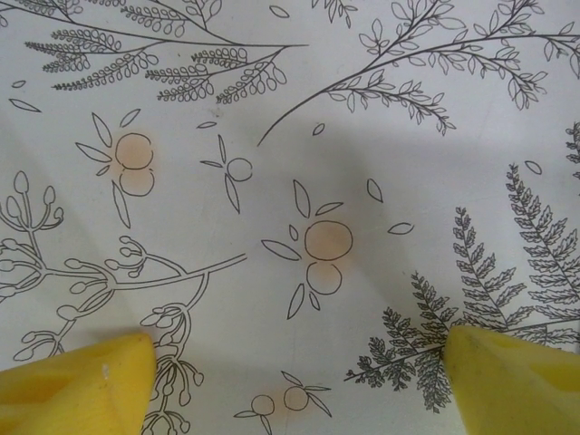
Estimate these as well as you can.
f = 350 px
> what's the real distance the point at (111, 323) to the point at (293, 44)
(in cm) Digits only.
9.1
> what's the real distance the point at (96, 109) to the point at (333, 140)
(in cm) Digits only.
6.6
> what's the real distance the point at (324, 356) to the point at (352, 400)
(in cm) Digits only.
1.4
